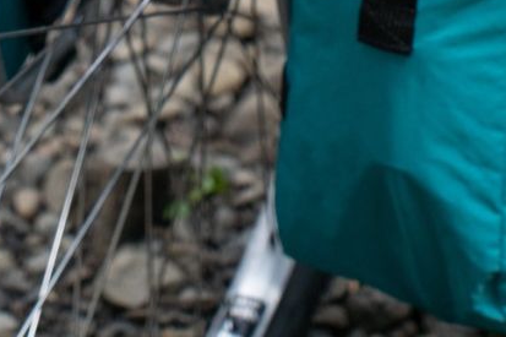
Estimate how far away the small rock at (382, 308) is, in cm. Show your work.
Edges: (346, 301), (416, 329)
Physical span ≈ 4.5 cm
Apparent span = √((416 - 346)² + (329 - 301)²) = 75 px
Focal length ≈ 4740 px
Distance from the camera = focal length × physical span / apparent span = 4740 × 4.5 / 75 = 284.4 cm
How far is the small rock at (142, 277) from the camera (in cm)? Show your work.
Edges: (102, 278), (182, 277)
Physical span ≈ 4.9 cm
Apparent span = √((182 - 102)² + (278 - 277)²) = 80 px
Distance from the camera = focal length × physical span / apparent span = 4740 × 4.9 / 80 = 290.3 cm
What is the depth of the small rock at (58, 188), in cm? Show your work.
Edges: (60, 160), (56, 210)
Physical span ≈ 3.1 cm
Apparent span = √((60 - 56)² + (210 - 160)²) = 50 px
Distance from the camera = focal length × physical span / apparent span = 4740 × 3.1 / 50 = 293.9 cm
